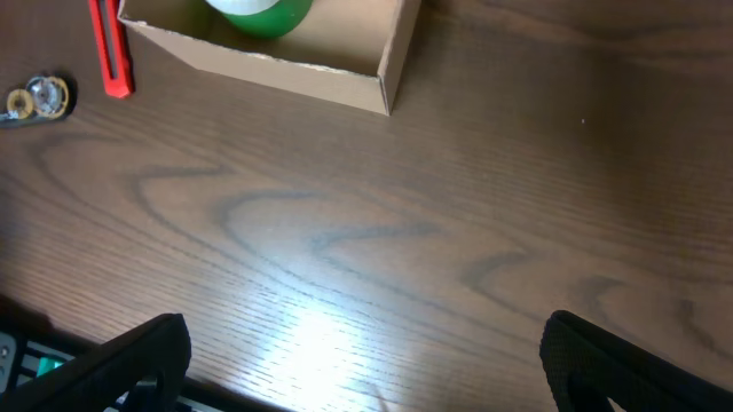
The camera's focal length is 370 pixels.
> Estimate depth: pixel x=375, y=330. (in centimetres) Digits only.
32.8
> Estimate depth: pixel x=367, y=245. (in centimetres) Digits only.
33.0
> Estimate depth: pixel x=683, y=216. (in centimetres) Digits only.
30.1
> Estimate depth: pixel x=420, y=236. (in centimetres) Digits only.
32.4
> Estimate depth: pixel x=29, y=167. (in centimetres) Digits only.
36.6
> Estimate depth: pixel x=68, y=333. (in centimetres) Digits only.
36.0
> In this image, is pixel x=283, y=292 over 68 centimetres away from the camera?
no
